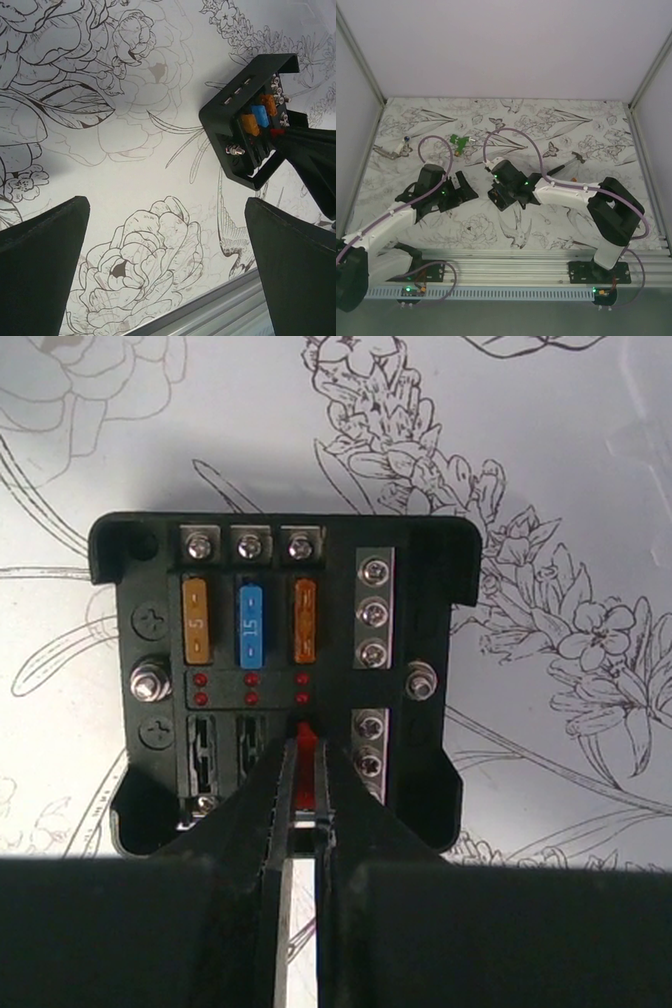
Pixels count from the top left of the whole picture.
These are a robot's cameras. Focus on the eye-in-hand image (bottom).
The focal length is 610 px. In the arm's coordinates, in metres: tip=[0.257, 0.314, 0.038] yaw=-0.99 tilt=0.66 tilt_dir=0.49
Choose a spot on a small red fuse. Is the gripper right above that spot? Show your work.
Small red fuse: pixel (309, 777)
Spot straight below the gripper: (284, 718)
Error right in the image ~ 0.003 m
Error up in the image ~ 0.008 m (measured in the arm's xy plane; from this camera angle, the point appears below the landing spot)
Image right, in the arm's axes = (cos(yaw), sin(yaw)) = (cos(-0.99), sin(-0.99)) = (0.549, -0.836)
Image up, in the arm's axes = (-sin(yaw), cos(yaw)) = (0.836, 0.549)
Move = error right * image right + error up * image up = 0.003 * (0.549, -0.836) + 0.008 * (0.836, 0.549) = (0.008, 0.002) m
New position = tip + move = (0.257, 0.314) + (0.008, 0.002) = (0.265, 0.316) m
Distance to move = sqrt(0.008**2 + 0.002**2) = 0.008 m
Lined up (within 0.02 m)? 0.008 < 0.02, so yes
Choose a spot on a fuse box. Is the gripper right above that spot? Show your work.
Fuse box: pixel (276, 654)
Spot straight below the gripper: (284, 718)
Error right in the image ~ -0.002 m
Error up in the image ~ 0.024 m
Image right, in the arm's axes = (cos(yaw), sin(yaw)) = (cos(-0.99), sin(-0.99)) = (0.549, -0.836)
Image up, in the arm's axes = (-sin(yaw), cos(yaw)) = (0.836, 0.549)
Move = error right * image right + error up * image up = -0.002 * (0.549, -0.836) + 0.024 * (0.836, 0.549) = (0.019, 0.015) m
New position = tip + move = (0.257, 0.314) + (0.019, 0.015) = (0.276, 0.329) m
Distance to move = sqrt(0.019**2 + 0.015**2) = 0.024 m
Lined up (within 0.02 m)? 0.024 >= 0.02, so no
